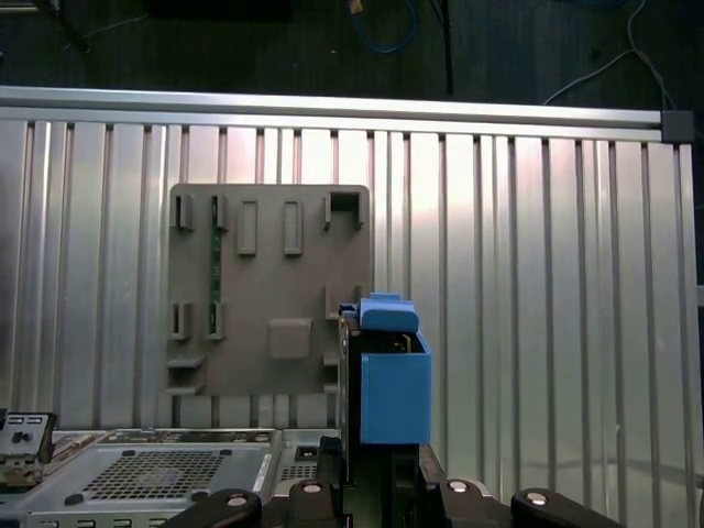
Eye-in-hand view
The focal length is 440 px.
Point (345, 167) is farther from the camera than point (382, 461) by 34.9 cm.
The distance from the camera to point (233, 223) is 44.5 cm.
The straight-line distance between point (345, 167) and point (233, 223) is 13.3 cm.
The depth of point (602, 123) is 49.5 cm.
Point (333, 378) appears at a camera distance of 43.4 cm.
From the lens, point (526, 78) is about 133.7 cm away.
